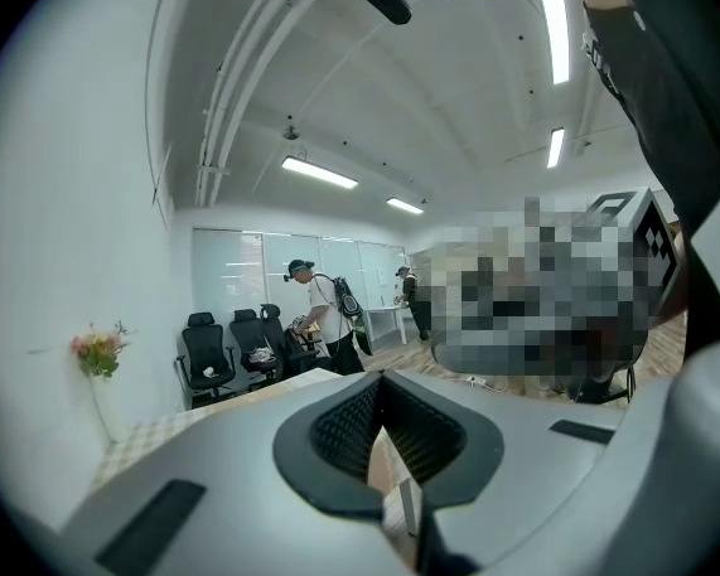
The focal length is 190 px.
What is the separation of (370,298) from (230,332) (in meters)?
3.045

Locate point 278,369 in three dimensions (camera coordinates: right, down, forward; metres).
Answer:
(-0.794, 0.789, 1.703)

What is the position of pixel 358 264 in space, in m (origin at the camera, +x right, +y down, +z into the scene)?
(-0.034, -0.578, 4.549)

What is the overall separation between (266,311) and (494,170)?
5969 mm

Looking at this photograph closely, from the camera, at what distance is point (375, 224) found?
5227mm

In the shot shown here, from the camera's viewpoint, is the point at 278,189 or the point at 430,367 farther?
the point at 278,189

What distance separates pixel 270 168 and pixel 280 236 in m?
1.243

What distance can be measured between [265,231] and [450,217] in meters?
4.714

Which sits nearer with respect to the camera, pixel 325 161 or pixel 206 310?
pixel 206 310

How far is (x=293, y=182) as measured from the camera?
341.4cm

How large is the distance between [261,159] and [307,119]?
3.327 ft

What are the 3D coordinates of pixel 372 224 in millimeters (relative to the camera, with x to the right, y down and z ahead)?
(341, -1774, 5153)

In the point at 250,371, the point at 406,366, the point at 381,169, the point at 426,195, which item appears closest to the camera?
the point at 250,371

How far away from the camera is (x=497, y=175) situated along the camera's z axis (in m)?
3.816

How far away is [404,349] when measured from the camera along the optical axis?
3.437 m

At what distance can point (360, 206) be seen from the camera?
4.815m

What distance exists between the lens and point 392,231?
585.4 centimetres

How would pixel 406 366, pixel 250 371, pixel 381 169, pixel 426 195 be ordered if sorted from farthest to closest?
pixel 426 195 → pixel 381 169 → pixel 406 366 → pixel 250 371

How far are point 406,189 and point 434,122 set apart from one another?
6.317 feet

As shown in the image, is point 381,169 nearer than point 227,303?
No

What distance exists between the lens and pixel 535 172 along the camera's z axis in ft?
10.441

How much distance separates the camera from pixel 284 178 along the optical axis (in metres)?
3.238

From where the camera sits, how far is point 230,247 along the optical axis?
267.9 centimetres
